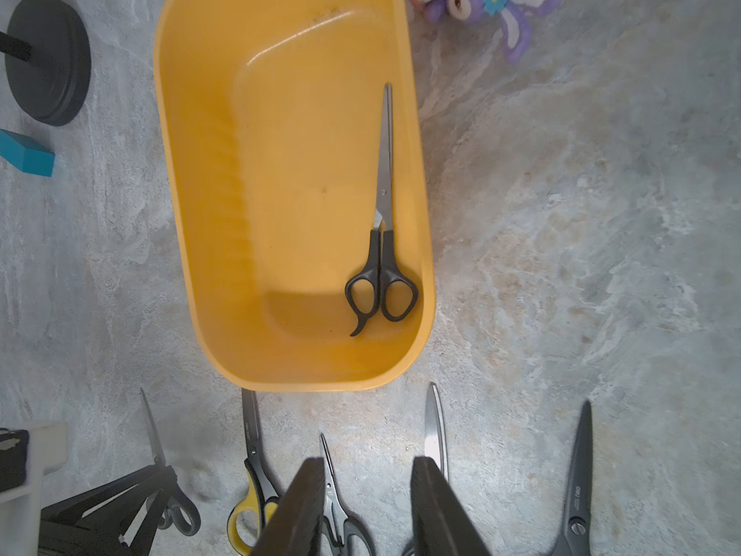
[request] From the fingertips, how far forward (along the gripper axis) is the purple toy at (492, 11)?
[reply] around 16.5 centimeters
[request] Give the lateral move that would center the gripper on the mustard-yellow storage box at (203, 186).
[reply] left 12.2 centimeters
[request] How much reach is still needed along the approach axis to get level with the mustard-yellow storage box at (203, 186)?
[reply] around 17.6 centimeters
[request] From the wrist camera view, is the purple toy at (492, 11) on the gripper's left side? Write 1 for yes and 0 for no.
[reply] 0
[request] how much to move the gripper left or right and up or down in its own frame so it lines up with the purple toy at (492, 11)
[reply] right 6.9 centimeters, up 13.9 centimeters
